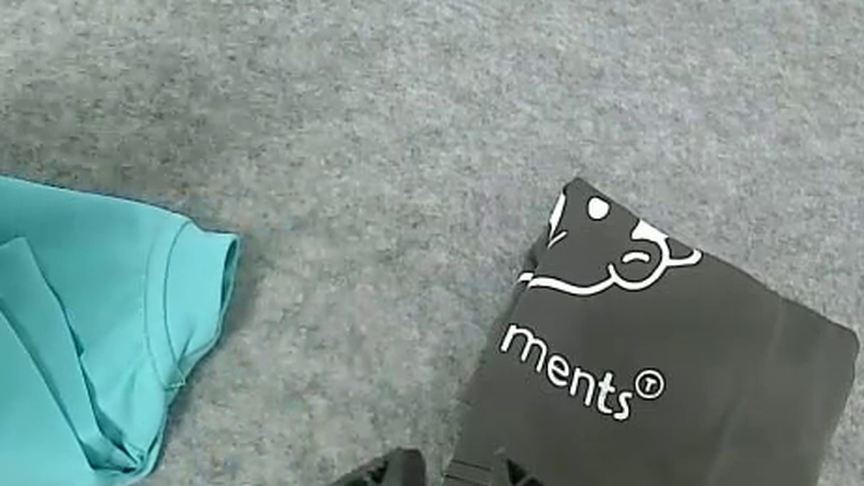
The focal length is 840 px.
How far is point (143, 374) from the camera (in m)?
0.32
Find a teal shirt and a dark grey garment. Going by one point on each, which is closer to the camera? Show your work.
Teal shirt: pixel (42, 318), depth ≈ 31.4 cm
Dark grey garment: pixel (664, 389), depth ≈ 36.1 cm
Depths: 31.4 < 36.1
Closer to the camera: teal shirt
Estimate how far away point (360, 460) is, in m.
0.34
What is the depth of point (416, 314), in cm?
36.4
